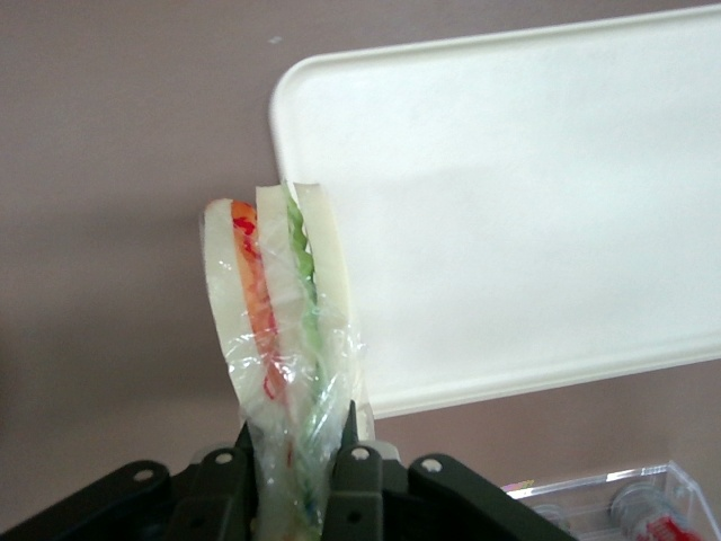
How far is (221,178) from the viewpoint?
29.5 cm

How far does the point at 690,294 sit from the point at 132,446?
47.6 centimetres

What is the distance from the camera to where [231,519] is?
3.54 inches

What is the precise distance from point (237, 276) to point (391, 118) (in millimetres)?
203

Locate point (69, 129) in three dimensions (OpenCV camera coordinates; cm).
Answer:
(-18.7, -9.4, 27.6)

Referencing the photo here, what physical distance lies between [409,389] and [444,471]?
0.259 meters

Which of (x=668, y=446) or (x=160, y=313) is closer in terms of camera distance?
(x=160, y=313)

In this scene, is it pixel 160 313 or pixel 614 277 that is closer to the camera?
pixel 160 313

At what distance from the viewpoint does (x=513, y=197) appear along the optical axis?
31.8 cm

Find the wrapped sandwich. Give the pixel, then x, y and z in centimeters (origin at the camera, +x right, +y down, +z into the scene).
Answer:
(275,304), at (-2.6, 0.8, 12.7)

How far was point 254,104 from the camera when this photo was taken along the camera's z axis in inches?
11.13

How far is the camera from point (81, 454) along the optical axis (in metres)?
0.352

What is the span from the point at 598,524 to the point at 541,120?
0.399 m

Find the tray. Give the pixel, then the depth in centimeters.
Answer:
(542, 204), 32.2 centimeters

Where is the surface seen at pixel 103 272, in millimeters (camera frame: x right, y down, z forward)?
(-184, -3, 307)

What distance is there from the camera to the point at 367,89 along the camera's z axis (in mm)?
286

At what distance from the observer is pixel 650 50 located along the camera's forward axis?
29.5 cm

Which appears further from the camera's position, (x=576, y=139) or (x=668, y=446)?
(x=668, y=446)

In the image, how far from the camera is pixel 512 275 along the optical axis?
0.338 m
